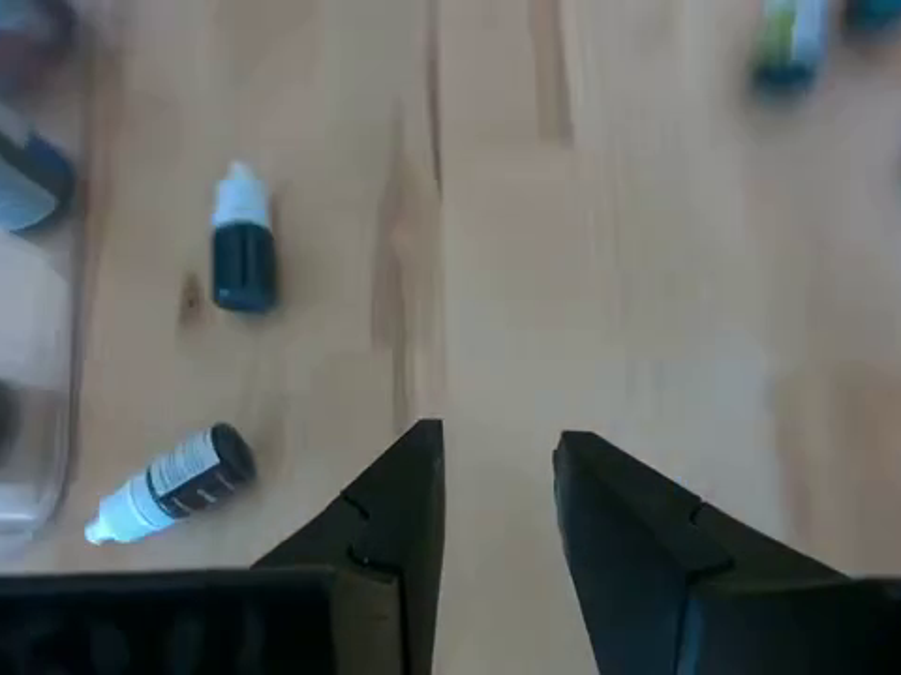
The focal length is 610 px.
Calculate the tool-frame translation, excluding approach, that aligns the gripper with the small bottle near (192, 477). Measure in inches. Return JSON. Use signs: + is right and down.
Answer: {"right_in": -3.1, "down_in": 1.3}
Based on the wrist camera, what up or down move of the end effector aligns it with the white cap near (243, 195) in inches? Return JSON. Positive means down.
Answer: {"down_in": -1.3}
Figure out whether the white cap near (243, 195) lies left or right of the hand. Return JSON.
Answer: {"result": "left"}
